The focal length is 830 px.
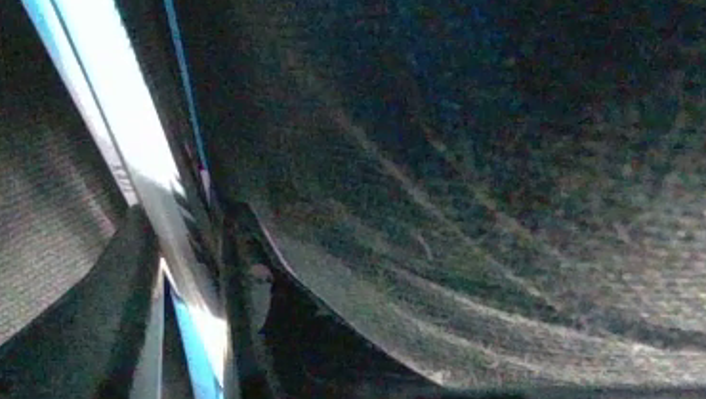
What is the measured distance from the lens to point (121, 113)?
0.11 metres

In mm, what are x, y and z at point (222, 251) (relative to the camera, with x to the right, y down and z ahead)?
(-19, 7, 116)

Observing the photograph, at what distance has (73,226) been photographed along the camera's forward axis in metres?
0.17

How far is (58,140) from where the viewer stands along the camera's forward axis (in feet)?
0.54

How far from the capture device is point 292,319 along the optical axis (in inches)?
3.62

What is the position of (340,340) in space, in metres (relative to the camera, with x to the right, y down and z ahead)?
(-0.002, 0.014, 0.087)

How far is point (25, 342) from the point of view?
0.268 feet

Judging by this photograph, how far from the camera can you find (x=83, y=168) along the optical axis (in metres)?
0.17

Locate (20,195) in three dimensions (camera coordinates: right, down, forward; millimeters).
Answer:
(-66, 0, 155)

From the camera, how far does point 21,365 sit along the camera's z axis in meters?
0.07

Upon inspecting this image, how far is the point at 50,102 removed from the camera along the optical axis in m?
0.16

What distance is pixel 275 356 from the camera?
0.268 ft
